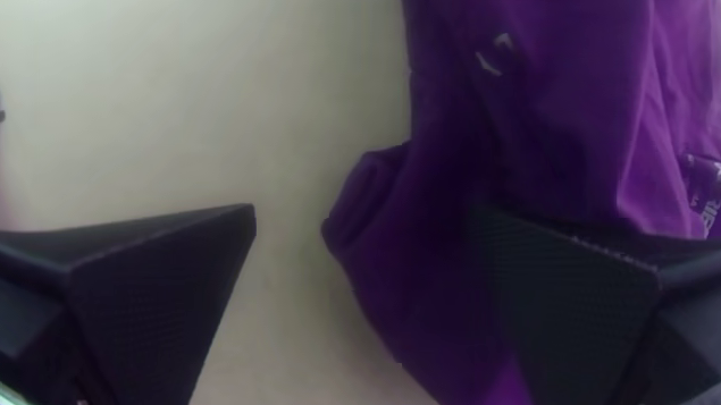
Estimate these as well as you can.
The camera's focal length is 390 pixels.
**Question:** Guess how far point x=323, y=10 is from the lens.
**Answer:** That's 5.6 in.

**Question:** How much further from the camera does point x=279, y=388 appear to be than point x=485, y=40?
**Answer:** Something like 2.1 in.

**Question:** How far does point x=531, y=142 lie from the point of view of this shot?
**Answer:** I'd estimate 3.4 in.

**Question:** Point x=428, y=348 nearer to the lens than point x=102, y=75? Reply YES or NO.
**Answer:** YES.

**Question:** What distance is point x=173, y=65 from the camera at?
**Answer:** Its depth is about 5.5 in.

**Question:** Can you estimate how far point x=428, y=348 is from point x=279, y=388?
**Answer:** About 2.5 in, straight-line.

